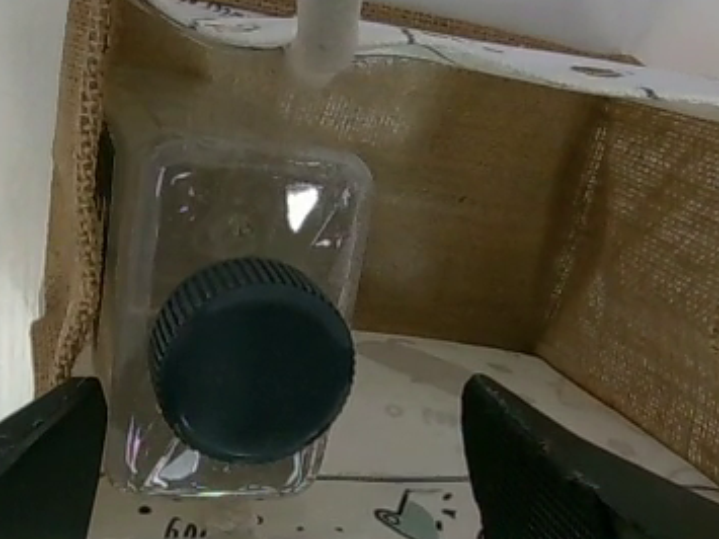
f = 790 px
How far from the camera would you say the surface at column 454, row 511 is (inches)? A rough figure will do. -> Estimated at 8 inches.
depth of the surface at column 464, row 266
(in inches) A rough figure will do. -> About 13 inches from the camera.
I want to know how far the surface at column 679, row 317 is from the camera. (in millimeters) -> Somewhere near 248 millimeters.
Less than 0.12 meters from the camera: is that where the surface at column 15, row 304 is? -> no
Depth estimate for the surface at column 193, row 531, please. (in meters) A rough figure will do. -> Depth: 0.17 meters.
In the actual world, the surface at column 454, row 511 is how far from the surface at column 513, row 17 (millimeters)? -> Estimated: 198 millimeters.
